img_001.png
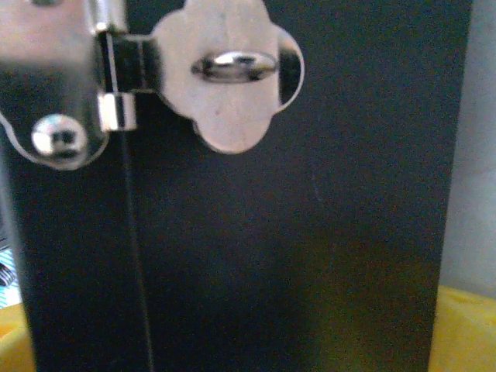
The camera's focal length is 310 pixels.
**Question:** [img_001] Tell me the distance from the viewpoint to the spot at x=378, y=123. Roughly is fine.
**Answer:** 0.07 meters

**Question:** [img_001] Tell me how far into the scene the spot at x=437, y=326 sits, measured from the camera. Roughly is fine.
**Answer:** 0.08 meters

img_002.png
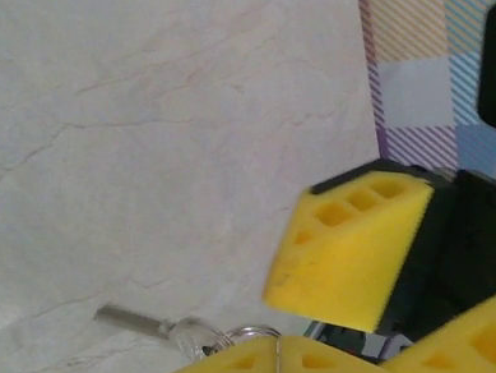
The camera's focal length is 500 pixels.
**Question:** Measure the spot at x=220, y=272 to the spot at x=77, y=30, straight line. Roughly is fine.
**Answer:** 0.18 meters

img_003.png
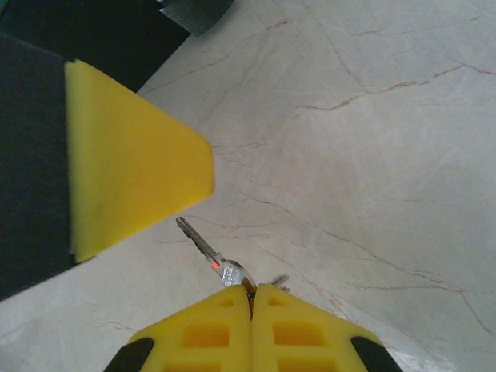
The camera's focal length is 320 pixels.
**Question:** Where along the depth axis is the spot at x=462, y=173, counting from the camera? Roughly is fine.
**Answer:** 0.12 meters

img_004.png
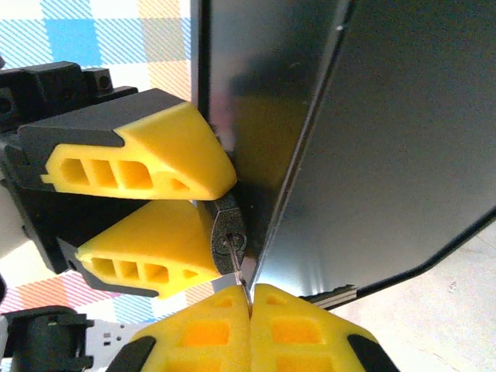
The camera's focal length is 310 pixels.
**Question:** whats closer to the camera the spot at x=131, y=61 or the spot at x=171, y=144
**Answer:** the spot at x=171, y=144

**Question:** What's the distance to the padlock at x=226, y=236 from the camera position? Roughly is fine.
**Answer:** 0.11 meters

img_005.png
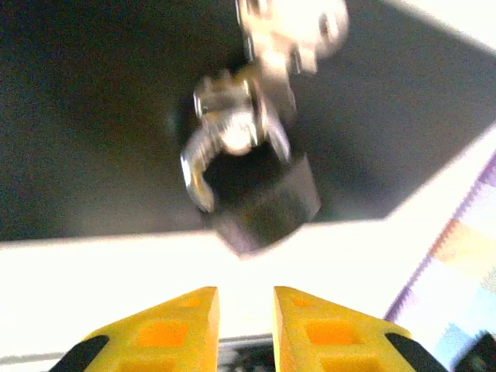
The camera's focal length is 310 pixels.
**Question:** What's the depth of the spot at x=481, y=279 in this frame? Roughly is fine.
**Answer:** 0.56 meters

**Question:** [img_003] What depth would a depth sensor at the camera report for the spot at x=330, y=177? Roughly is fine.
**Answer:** 0.15 meters

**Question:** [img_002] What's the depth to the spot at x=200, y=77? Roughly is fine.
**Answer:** 0.31 meters

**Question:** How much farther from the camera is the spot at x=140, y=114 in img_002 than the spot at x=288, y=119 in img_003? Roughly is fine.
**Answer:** 0.12 meters

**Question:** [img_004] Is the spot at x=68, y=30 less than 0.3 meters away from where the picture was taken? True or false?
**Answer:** false

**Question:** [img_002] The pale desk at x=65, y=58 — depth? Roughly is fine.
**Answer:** 0.23 meters

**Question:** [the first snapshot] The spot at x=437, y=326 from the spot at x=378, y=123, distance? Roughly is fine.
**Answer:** 0.05 meters

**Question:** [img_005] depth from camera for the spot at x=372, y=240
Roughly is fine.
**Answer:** 0.47 meters

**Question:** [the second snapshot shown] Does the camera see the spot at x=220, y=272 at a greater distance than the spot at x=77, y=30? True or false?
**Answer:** true

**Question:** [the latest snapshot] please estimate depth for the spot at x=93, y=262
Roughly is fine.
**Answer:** 0.27 meters

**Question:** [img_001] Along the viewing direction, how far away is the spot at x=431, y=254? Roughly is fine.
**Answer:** 0.08 meters

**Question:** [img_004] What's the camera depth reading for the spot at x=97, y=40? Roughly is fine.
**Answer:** 0.61 meters

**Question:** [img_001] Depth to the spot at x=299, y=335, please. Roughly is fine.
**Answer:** 0.07 meters

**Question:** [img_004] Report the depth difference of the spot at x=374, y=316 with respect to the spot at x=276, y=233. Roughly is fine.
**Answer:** 0.22 meters

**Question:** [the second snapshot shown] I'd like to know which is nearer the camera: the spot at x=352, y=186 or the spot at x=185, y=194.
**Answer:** the spot at x=352, y=186

